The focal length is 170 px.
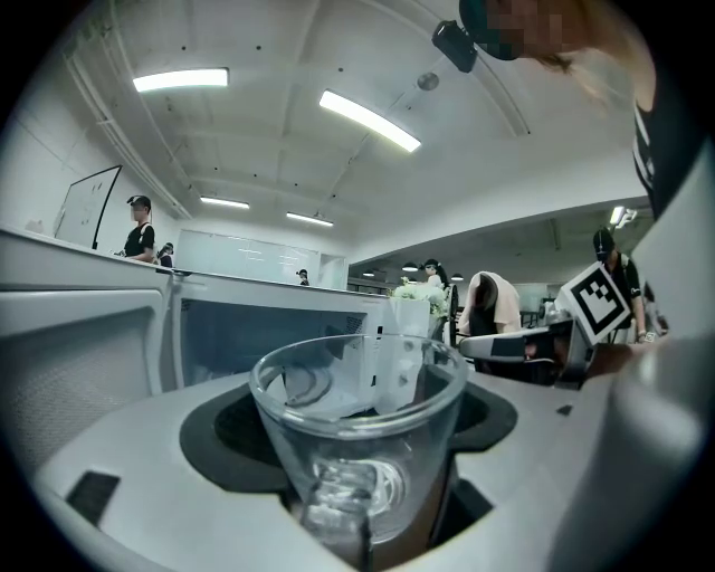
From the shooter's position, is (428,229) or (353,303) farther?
(428,229)

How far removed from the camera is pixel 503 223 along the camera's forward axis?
1842mm

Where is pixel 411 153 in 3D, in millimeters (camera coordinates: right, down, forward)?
(1029, -2487, 2606)

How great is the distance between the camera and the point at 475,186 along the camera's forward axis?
2.117m

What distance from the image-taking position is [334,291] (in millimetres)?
260

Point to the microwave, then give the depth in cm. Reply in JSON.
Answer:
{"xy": [269, 331], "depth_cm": 43.7}

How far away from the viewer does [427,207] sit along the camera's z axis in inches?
118.46

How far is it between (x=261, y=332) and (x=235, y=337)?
7.4 cm

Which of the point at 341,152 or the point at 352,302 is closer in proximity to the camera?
the point at 352,302

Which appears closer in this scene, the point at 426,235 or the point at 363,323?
the point at 363,323

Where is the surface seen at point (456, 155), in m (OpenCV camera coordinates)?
(1.801, -2.359, 2.341)

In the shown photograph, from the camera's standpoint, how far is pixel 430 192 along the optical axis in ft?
9.579

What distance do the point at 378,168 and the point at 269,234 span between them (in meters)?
3.411

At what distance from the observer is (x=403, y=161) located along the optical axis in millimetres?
2891

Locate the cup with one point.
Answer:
[359,436]

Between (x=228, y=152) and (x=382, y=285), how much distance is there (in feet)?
18.634

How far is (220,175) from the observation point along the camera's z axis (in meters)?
3.151

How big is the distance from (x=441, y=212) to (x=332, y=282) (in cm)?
366.1

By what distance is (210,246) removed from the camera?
3571 millimetres
